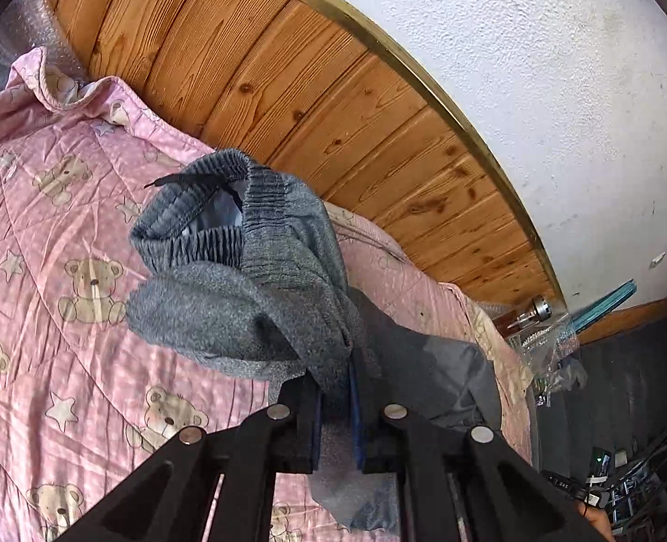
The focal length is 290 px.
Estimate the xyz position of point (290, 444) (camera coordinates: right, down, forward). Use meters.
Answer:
(-0.012, 0.049, 0.068)

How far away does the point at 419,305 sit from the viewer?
467mm

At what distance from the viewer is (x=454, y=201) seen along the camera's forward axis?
390 millimetres

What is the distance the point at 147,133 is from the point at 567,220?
27.07 inches

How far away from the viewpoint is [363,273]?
39.3cm

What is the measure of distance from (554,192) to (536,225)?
8.5cm

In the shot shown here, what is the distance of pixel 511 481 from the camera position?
0.046 m

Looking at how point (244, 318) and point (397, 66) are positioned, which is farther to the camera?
point (397, 66)

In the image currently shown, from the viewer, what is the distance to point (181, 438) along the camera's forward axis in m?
0.059

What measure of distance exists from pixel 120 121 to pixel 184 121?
79 millimetres

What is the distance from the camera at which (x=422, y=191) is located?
14.72 inches

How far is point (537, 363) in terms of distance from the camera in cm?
81.9

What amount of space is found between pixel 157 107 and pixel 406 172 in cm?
32.1

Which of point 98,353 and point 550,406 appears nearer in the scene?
point 98,353

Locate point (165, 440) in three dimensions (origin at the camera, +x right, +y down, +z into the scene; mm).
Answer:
(-126, 125, 155)

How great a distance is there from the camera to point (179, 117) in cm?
25.6

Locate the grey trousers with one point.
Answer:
(236,296)

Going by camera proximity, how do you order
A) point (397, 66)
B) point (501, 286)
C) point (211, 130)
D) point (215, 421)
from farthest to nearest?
1. point (501, 286)
2. point (211, 130)
3. point (397, 66)
4. point (215, 421)

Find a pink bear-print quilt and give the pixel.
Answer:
(52, 249)
